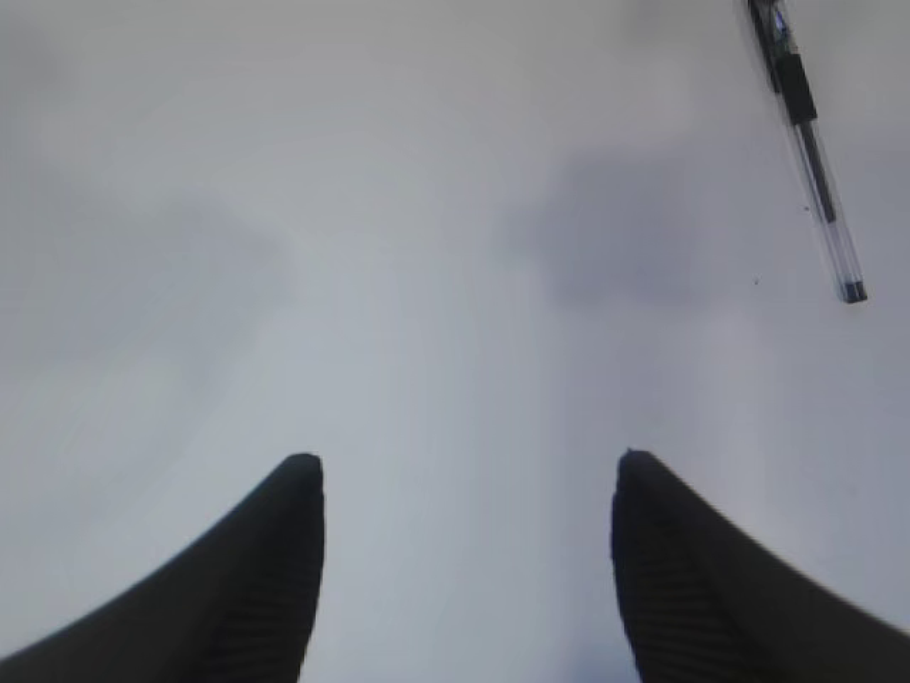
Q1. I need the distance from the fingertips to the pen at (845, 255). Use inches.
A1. about 10.4 inches

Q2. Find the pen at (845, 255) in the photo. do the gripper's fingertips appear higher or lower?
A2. lower

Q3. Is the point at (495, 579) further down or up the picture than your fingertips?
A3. down

